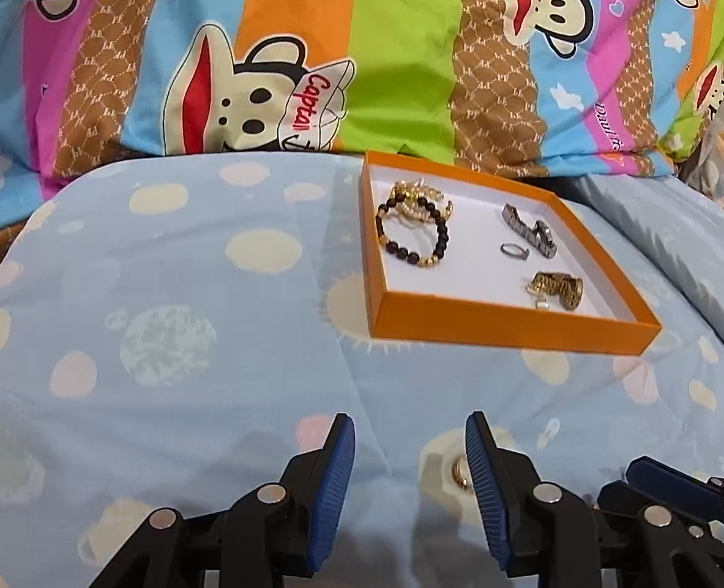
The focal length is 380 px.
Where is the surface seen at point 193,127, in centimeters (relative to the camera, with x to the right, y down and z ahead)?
(-18.4, -18.0, 35.0)

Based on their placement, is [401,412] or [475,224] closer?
[401,412]

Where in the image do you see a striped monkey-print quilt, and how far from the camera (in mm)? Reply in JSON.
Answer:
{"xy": [346, 48], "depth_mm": 373}

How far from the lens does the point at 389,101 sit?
41.9 cm

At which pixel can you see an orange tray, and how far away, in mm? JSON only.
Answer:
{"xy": [508, 330], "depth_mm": 196}

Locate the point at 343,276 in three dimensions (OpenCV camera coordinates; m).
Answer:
(-0.011, -0.011, 0.230)

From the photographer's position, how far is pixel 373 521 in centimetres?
12.4

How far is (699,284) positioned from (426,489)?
0.40 meters

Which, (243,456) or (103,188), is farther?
(103,188)

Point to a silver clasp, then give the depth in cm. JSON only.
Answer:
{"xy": [529, 226], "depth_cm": 34.5}

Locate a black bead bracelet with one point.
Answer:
[410,229]

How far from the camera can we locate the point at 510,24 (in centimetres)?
43.6

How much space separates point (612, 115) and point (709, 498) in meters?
0.68

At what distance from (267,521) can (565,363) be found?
0.653 ft

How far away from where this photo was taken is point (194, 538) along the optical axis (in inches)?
2.63

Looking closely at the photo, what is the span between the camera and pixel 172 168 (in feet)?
1.02

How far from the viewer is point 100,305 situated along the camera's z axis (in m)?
0.18

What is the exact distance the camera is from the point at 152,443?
5.13 inches

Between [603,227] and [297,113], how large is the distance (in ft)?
1.32

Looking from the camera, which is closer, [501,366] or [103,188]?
[501,366]

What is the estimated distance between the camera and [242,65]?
33.6cm

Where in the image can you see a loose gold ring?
[459,472]
